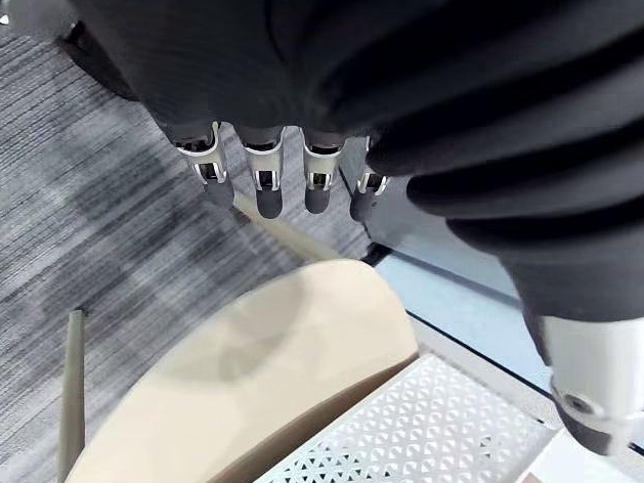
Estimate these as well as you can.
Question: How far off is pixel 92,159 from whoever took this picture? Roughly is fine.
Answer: Pixel 92,159 lies at roughly 53 cm from the camera.

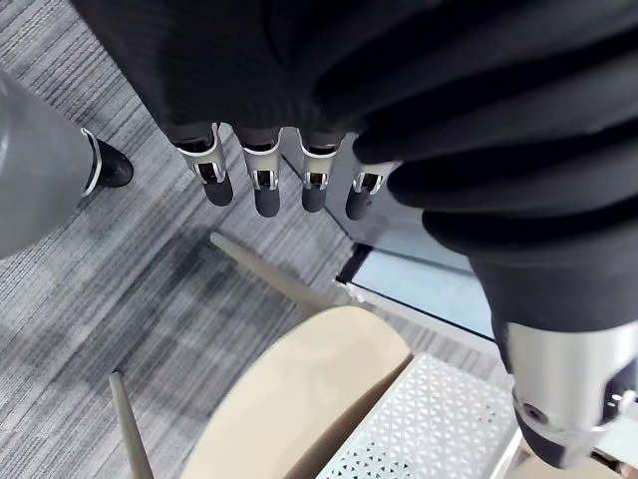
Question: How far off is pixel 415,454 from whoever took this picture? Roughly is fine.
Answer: Pixel 415,454 lies at roughly 33 cm from the camera.

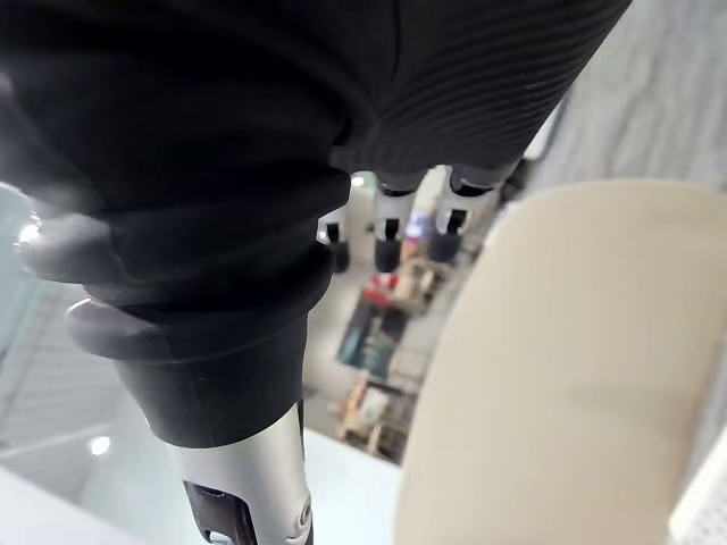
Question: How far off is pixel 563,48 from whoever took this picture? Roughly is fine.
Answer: Pixel 563,48 lies at roughly 6 cm from the camera.

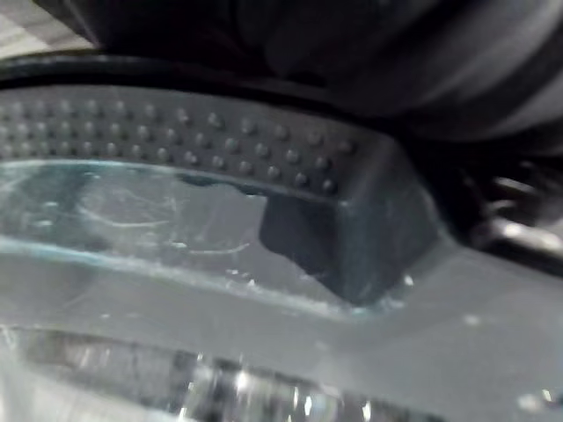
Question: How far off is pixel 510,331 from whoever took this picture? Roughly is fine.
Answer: Pixel 510,331 lies at roughly 6 cm from the camera.

